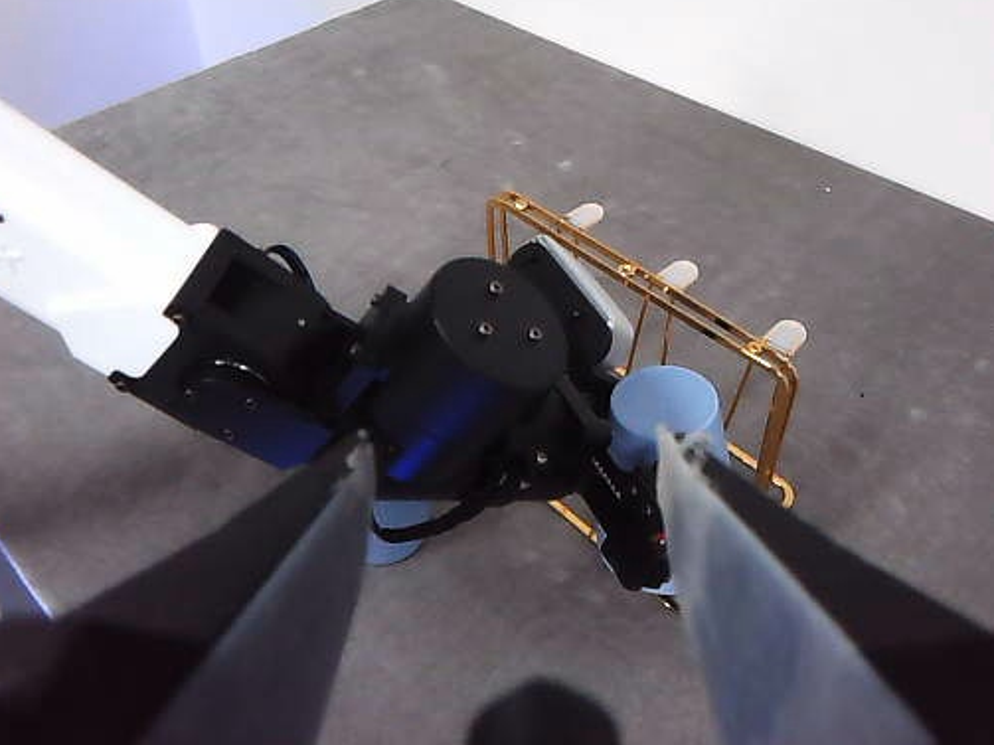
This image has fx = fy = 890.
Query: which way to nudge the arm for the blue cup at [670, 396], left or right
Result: right
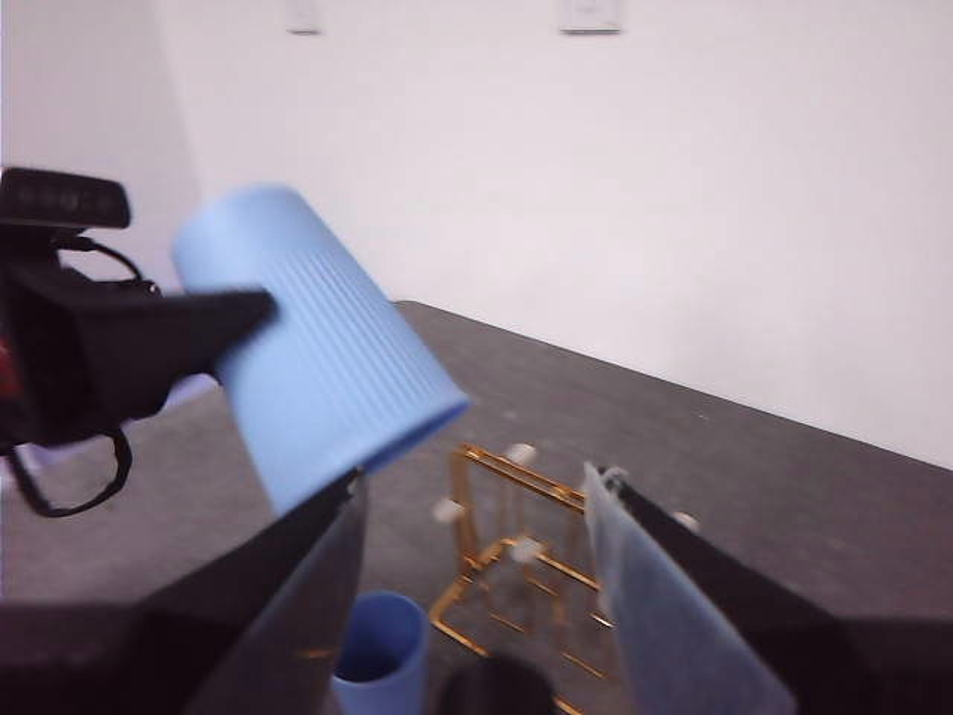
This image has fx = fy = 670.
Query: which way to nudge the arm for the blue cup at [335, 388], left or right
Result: left
